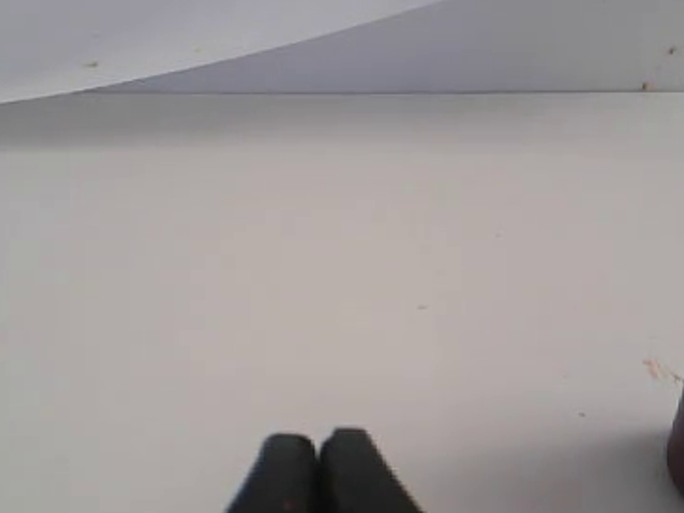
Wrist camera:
How far off is the surface at <528, 310> from the surface at <505, 487>? Use centimeters. Digits only.
11.8

Estimate the distance between the camera and the surface at <505, 487>. Use centimeters. Digits only.
35.6

Give me the range from the camera to the surface at <385, 372>. Use centimeters. Digits only.
41.2

Which is more close to camera, the surface at <432, 302> or the surface at <472, 53>?
surface at <432, 302>

What depth would a depth sensor at the camera report for the surface at <528, 310>? Use centimeters. Digits only.
45.3

What depth would a depth sensor at the camera report for the surface at <117, 297>? Use centimeters. Digits only.
45.8

Between the surface at <385, 372> and the surface at <472, 53>, how far is it? Use centimeters. Digits only.
31.7

